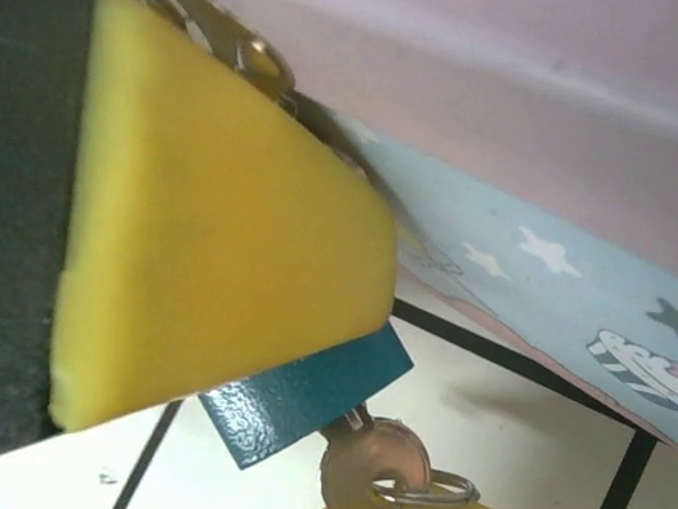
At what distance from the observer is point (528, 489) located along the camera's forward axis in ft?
0.36

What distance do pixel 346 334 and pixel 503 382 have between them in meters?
0.06

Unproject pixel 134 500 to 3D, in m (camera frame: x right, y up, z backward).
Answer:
(-0.050, -0.060, -0.148)

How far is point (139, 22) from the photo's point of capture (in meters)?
0.05

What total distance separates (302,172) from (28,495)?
0.487 feet

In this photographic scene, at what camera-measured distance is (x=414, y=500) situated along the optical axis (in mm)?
76

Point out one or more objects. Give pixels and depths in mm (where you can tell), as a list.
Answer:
- metal hasp (257, 60)
- wire ring (435, 492)
- key (372, 477): 78 mm
- small blue-bodied padlock (302, 395): 76 mm

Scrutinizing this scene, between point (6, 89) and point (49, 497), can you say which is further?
point (49, 497)

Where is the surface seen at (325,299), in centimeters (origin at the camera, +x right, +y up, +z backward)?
(-0.1, -0.5, -6.5)

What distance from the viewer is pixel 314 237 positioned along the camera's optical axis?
0.06 metres

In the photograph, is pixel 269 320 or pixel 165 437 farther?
pixel 165 437

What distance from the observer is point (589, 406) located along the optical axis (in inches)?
4.35

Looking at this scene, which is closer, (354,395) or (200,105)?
(200,105)

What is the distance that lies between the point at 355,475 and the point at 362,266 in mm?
29

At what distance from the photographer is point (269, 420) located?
7.6 cm

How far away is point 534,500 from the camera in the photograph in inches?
4.27

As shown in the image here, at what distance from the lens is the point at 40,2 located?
1.80 inches

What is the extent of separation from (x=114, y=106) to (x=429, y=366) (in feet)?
0.31
